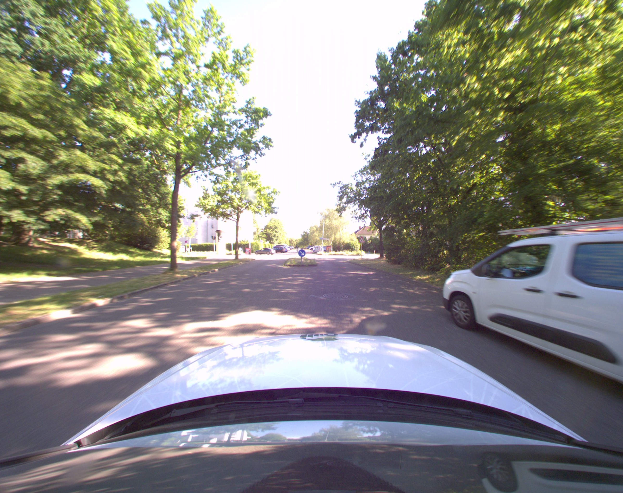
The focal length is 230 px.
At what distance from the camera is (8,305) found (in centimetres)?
589

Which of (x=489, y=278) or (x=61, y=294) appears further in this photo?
(x=61, y=294)

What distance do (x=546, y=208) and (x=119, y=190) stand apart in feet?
59.6

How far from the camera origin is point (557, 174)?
6564mm

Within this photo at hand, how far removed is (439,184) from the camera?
9722 millimetres

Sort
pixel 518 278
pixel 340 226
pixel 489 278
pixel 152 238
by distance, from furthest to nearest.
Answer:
1. pixel 340 226
2. pixel 152 238
3. pixel 489 278
4. pixel 518 278

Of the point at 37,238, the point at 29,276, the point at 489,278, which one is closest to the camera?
the point at 489,278

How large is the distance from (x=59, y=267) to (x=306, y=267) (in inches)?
569

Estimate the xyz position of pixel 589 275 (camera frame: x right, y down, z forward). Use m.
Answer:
(3.11, 0.34, 2.65)

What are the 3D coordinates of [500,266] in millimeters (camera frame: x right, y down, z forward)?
(3043, 347, 3852)

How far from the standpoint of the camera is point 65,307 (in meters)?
5.93

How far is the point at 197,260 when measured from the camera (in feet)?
80.3

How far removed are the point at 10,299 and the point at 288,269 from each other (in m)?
11.2

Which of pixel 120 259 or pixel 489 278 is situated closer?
pixel 489 278

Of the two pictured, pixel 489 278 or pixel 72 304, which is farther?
pixel 72 304

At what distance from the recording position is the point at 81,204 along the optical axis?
461 inches

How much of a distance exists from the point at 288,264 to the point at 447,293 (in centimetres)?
1418

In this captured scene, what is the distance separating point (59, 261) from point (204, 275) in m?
10.3

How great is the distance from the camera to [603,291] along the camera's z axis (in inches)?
98.2

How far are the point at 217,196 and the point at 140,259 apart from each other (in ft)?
29.3

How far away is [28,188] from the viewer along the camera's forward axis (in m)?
8.56

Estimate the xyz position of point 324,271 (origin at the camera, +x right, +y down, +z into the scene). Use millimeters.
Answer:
(535, 1580, 14068)

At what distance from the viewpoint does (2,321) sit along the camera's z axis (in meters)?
4.81
